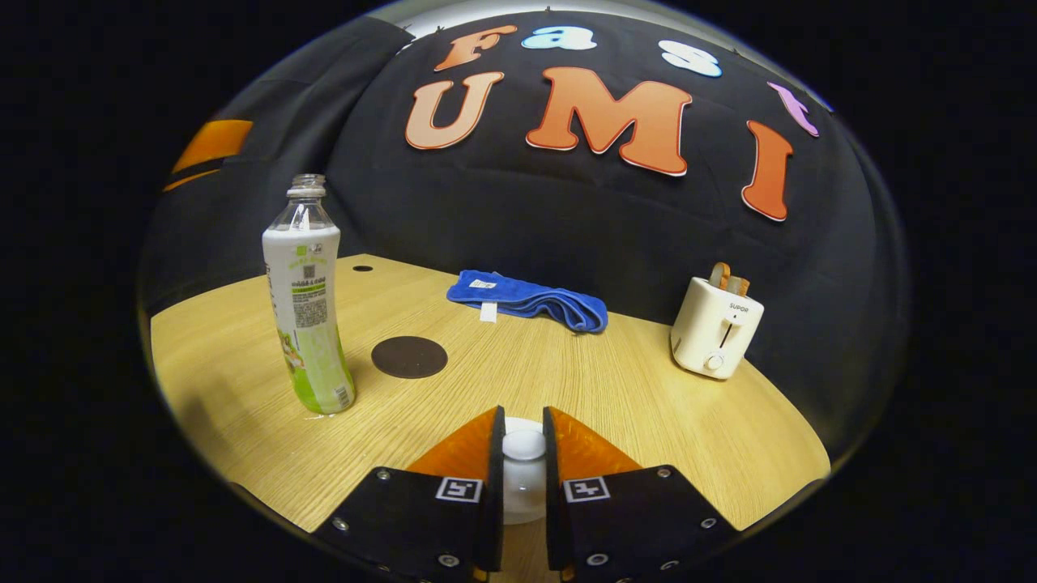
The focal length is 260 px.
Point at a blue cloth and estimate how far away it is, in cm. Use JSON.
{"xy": [523, 298], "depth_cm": 46.6}
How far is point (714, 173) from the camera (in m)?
0.364
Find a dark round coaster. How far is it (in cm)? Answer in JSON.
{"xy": [408, 357], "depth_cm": 27.9}
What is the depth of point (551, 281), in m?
0.566
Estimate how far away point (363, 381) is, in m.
0.216
